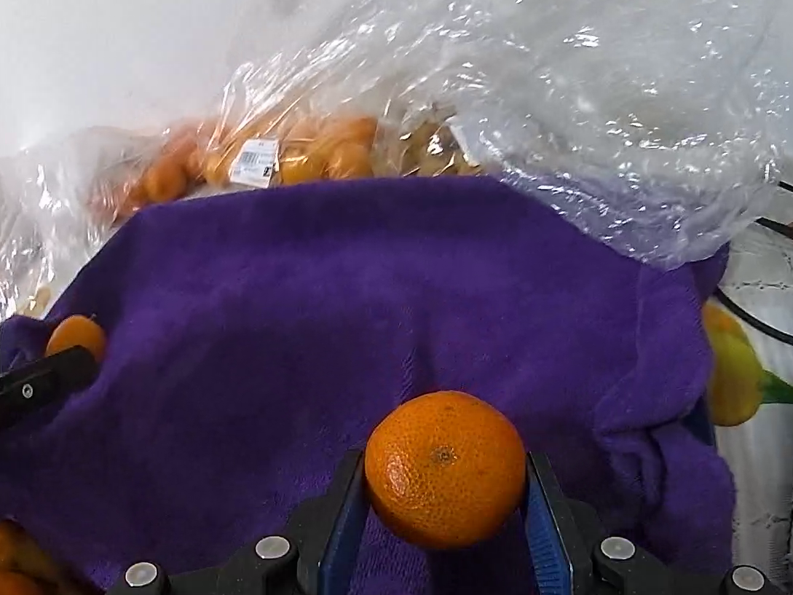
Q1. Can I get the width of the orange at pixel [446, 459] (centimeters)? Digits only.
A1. 3.9

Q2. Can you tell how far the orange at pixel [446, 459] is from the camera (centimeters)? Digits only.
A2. 10.2

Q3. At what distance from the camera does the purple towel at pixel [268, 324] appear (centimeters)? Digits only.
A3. 20.3

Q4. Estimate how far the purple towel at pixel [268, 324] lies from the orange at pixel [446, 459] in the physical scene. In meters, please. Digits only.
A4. 0.137

